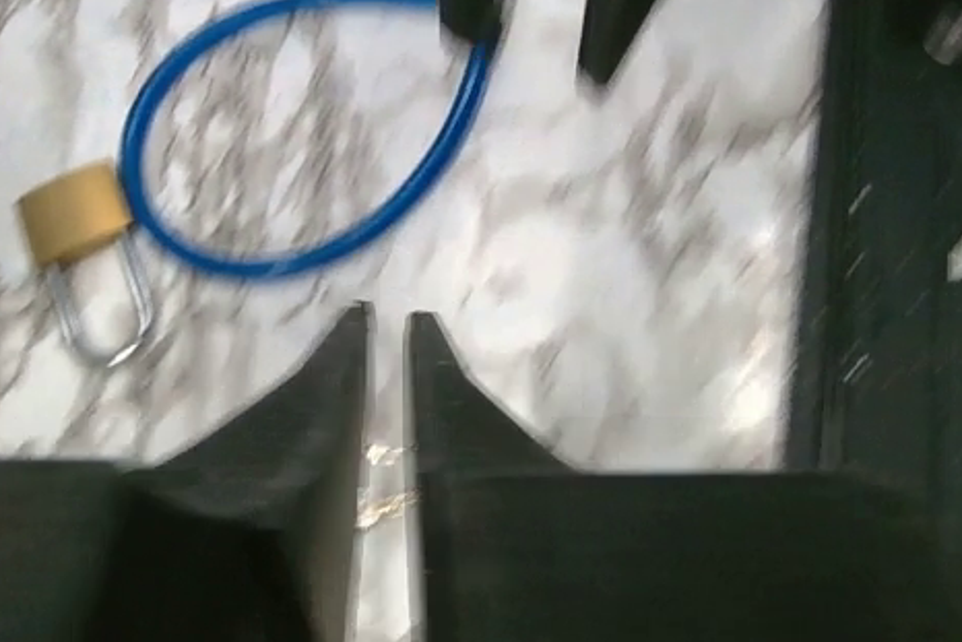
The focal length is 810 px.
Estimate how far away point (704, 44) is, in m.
0.452
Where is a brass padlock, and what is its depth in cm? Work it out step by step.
Pixel: (73, 215)
Opposite edges: (48, 285), (137, 251)
Size in pixels = √((137 − 48)² + (285 − 251)²) = 95 px
Real size ≈ 5.1 cm
Depth = focal length × real size / size in pixels = 810 × 5.1 / 95 = 43.5 cm
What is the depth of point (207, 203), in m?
0.448
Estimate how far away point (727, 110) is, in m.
0.434
